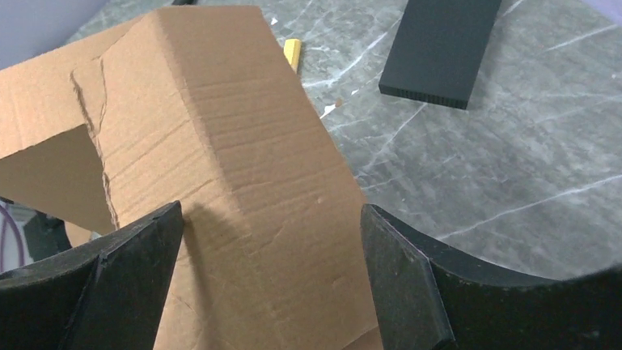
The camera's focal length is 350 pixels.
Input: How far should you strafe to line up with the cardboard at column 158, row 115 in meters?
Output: About 0.054 m to the left.
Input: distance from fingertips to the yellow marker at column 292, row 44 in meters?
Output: Distance is 0.386 m.
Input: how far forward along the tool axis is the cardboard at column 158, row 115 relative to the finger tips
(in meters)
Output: Around 0.043 m forward.
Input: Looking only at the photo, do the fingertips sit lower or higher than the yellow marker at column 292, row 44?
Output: The fingertips are lower in the photo.
